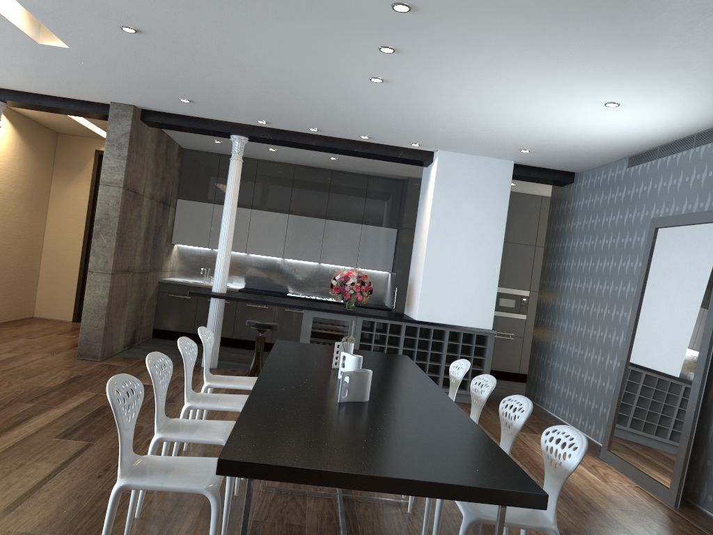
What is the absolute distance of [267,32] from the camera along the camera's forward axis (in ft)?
14.0

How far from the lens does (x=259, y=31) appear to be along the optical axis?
14.1ft

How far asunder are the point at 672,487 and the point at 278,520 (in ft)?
10.1

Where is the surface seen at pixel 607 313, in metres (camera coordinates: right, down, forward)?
(2.64, 0.48, 6.49)

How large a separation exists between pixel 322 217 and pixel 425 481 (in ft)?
26.2

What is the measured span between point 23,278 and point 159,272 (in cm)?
209

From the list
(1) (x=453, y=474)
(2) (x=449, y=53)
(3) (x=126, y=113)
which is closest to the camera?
(1) (x=453, y=474)

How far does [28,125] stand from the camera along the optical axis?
8.95 meters

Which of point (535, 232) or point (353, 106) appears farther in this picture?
point (535, 232)

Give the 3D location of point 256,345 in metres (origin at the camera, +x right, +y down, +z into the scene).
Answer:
(-1.16, 0.91, 7.19)

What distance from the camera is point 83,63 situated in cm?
569

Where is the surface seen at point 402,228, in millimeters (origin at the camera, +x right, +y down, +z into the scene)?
(715, -606, 9682)

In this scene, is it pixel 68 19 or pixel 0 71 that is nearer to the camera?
pixel 68 19

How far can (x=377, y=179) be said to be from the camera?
10049mm

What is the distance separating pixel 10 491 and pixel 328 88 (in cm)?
385

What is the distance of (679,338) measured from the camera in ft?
16.5

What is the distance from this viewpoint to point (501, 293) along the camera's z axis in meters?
9.78

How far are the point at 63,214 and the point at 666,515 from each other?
364 inches

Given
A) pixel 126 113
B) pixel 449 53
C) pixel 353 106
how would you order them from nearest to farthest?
pixel 449 53, pixel 353 106, pixel 126 113

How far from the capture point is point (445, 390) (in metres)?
7.48

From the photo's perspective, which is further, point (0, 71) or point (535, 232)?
point (535, 232)

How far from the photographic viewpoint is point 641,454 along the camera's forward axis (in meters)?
5.18

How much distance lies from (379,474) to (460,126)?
4.59 meters
